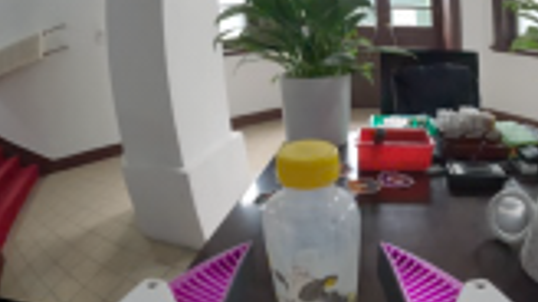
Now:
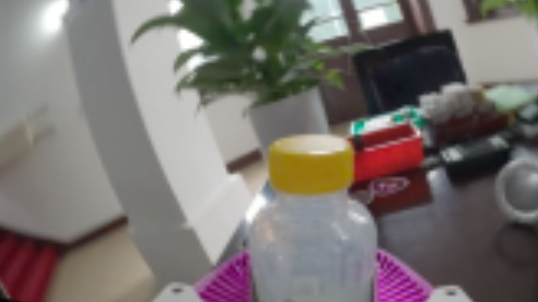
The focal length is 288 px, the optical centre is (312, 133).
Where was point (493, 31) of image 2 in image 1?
[515, 63]
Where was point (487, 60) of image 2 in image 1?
[502, 90]
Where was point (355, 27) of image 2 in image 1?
[384, 21]
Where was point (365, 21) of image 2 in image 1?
[396, 18]
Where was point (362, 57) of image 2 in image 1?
[392, 57]
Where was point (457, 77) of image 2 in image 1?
[473, 99]
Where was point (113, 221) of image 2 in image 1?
[106, 148]
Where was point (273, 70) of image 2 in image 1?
[316, 50]
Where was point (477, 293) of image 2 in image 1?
hidden
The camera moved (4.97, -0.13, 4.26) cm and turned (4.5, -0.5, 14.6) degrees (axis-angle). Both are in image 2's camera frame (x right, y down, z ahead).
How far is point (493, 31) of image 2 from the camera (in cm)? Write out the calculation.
Match in image 1: (515, 63)
Lens distortion: too large to triangulate
Estimated depth ≈ 276.5 cm
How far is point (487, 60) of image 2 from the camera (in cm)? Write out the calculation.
Match in image 1: (502, 90)
Lens distortion: too large to triangulate
Estimated depth ≈ 295.6 cm
